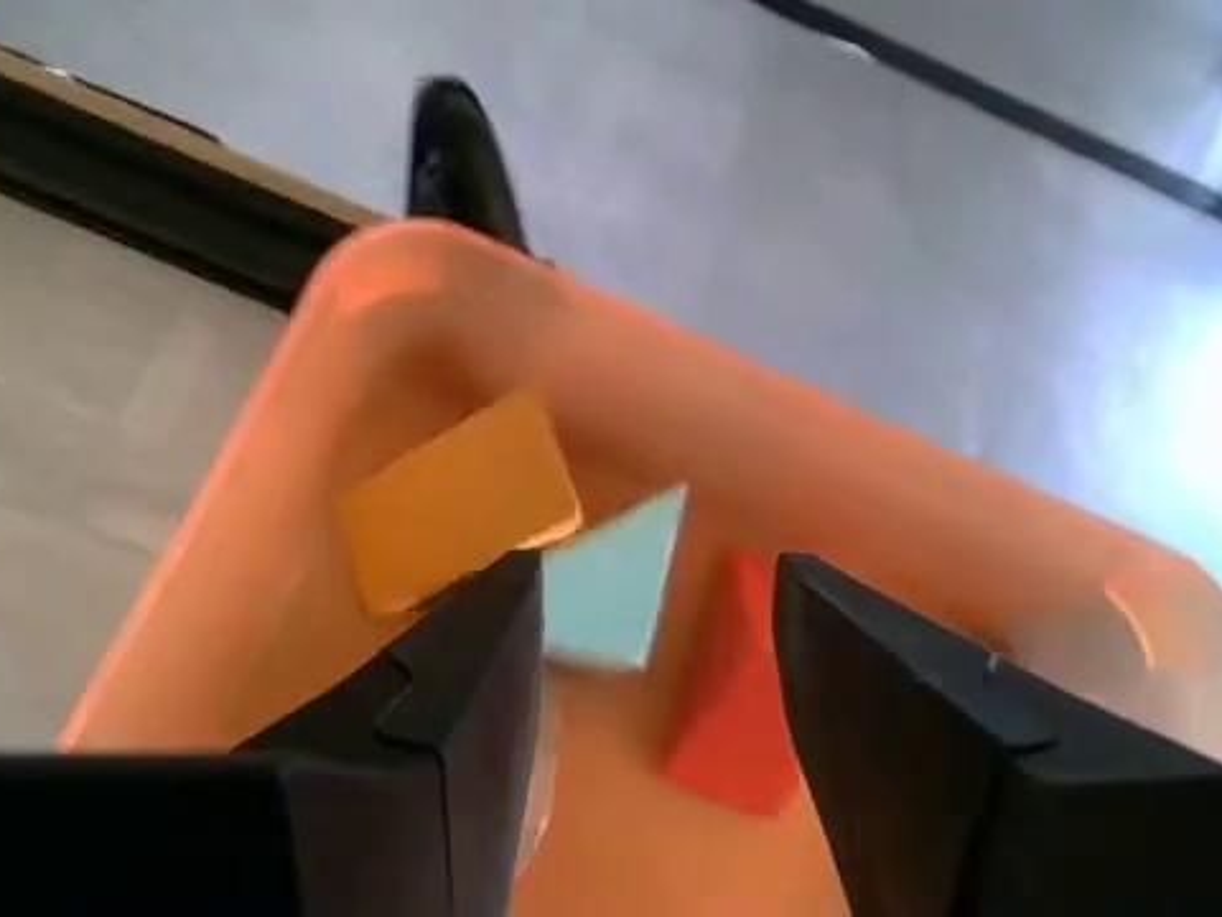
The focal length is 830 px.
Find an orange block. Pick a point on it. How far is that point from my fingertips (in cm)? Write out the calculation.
Where the fingertips would meet: at (649, 598), depth ≈ 10.9 cm
Orange block: at (469, 497), depth ≈ 16.9 cm
Forward = object depth - fingertip depth = 16.9 - 10.9 = 6.0 cm
Right of the fingertips ≈ -3.1 cm
Down from the fingertips ≈ -1.0 cm
Distance = √(forward² + right² + down²) = √(6.0² + (-3.1)² + (-1.0)²) = 6.8 cm
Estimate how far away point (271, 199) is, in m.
0.203
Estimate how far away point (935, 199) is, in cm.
144.5
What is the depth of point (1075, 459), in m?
1.342
